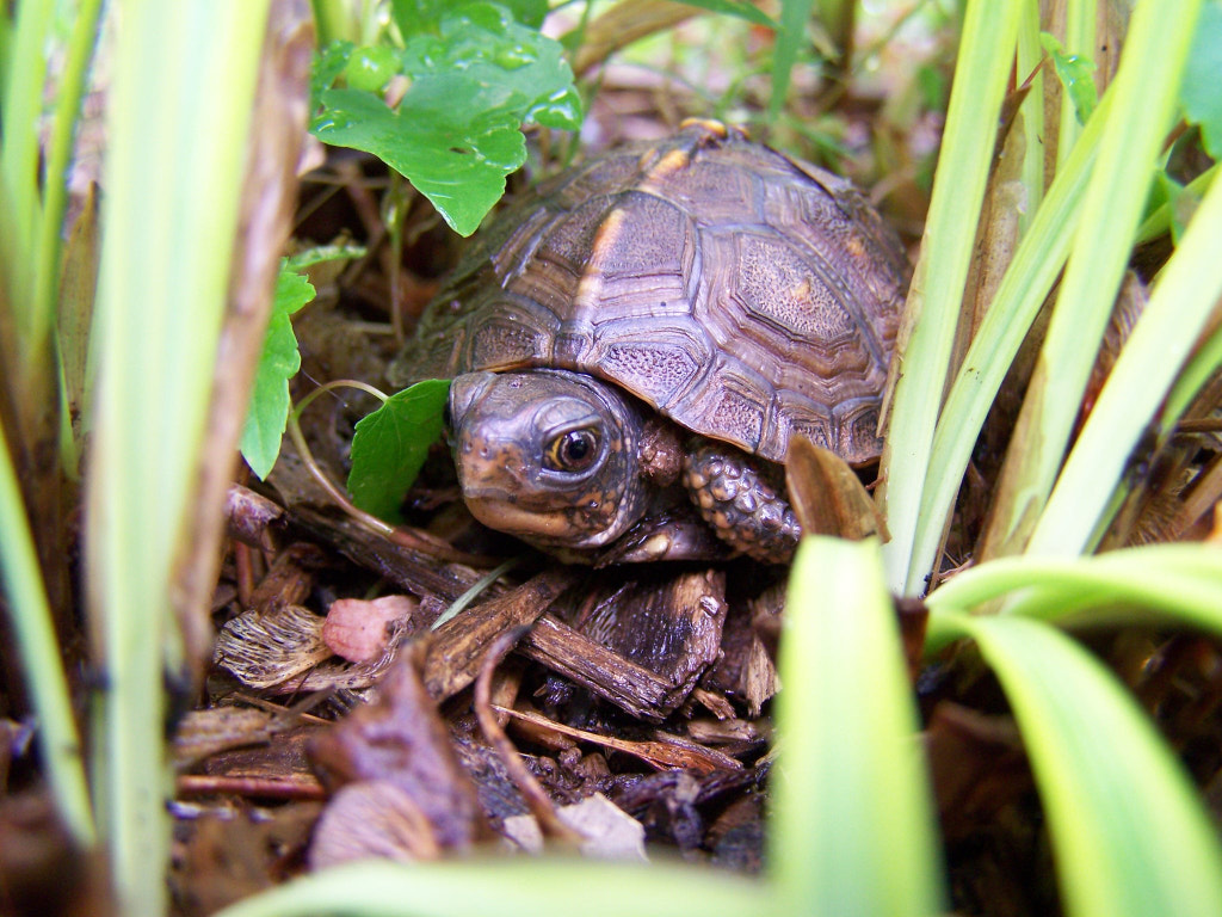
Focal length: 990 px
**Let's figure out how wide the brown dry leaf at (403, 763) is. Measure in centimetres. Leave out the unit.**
1.4

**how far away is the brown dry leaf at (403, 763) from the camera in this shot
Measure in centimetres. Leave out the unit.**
7.9

